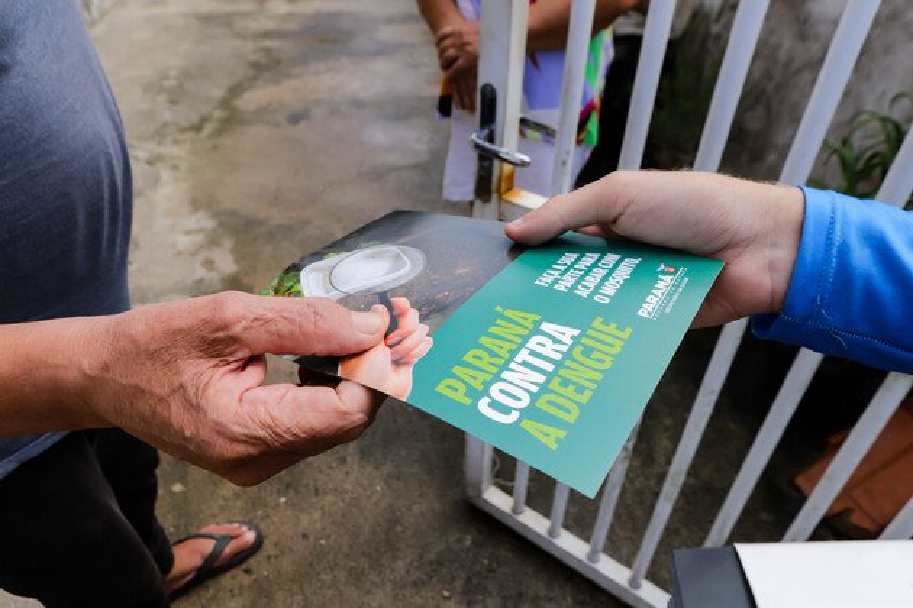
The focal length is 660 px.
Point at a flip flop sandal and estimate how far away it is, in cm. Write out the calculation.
Pixel: (215, 556)
Endpoints: (168, 594), (257, 527)
Span in the image = sqrt((257 - 168)**2 + (594 - 527)**2) = 111 px
Physical span ~ 17.0 cm
Distance = focal length * physical span / span in the image = 660 * 17.0 / 111 = 101.1 cm
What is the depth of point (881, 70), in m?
1.09
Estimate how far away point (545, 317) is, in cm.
47.6
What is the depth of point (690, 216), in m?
0.57
